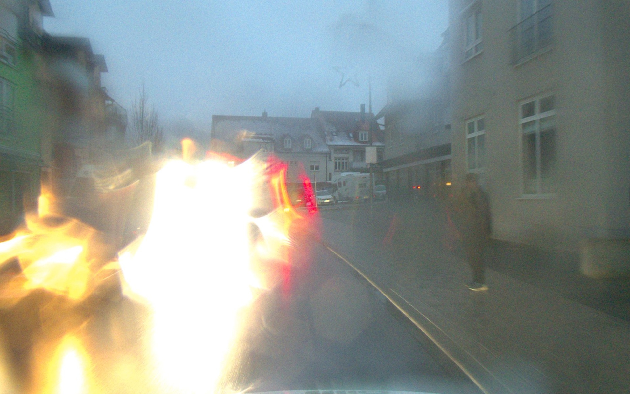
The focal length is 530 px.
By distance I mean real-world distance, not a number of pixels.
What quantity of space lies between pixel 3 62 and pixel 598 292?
2081 cm

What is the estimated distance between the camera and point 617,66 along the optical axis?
1077 centimetres

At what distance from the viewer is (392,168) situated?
129ft

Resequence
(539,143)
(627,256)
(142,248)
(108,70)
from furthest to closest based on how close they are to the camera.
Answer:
1. (108,70)
2. (539,143)
3. (142,248)
4. (627,256)

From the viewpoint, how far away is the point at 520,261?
1088 cm

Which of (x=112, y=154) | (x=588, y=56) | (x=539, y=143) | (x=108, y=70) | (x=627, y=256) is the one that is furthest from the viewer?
(x=112, y=154)

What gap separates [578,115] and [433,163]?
2030 cm

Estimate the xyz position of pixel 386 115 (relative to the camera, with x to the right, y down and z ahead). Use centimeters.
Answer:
(489, -552, 3908)

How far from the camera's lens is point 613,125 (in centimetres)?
1076

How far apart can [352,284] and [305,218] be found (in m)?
10.3

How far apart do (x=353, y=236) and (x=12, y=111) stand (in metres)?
13.7

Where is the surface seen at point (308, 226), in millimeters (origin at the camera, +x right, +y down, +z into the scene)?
(-407, 1112, 19249)

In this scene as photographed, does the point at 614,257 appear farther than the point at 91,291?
Yes

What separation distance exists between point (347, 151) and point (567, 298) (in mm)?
71975

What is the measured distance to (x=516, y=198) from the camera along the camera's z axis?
1435 centimetres

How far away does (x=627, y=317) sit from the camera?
6.12m

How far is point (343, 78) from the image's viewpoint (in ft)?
67.5

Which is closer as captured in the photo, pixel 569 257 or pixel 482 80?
pixel 569 257

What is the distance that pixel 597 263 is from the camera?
8.63 m

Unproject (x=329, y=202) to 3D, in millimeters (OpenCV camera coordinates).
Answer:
(923, 812, 52132)

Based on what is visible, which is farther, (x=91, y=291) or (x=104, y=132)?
(x=104, y=132)

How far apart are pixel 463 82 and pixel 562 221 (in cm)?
666

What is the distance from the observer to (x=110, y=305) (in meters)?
7.66
